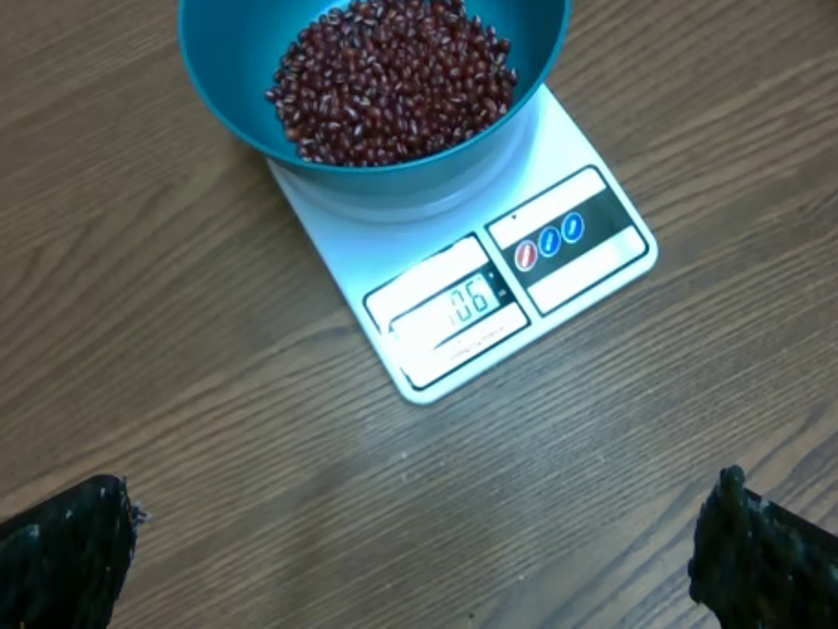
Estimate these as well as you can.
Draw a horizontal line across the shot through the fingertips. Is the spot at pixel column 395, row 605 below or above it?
below
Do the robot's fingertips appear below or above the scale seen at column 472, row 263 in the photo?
below
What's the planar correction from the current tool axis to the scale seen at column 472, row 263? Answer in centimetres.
right by 2.5 cm / down by 4.5 cm
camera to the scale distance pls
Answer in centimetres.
about 30.5 cm
